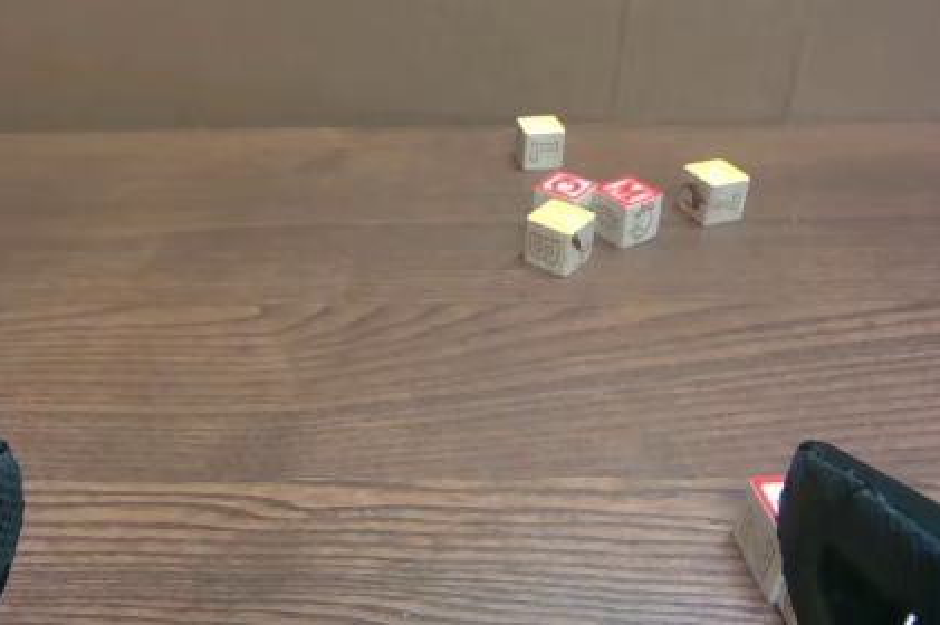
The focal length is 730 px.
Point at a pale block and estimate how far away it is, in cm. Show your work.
Position in the image: (624, 199)
Edges: (627, 177), (627, 246)
Size in the image = 246 - 177 = 69 px
Physical size ≈ 4.3 cm
Depth = focal length · physical size / size in the image = 730 · 4.3 / 69 = 45.5 cm
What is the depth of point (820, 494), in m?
0.08
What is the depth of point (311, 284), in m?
0.42
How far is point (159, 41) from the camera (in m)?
0.61
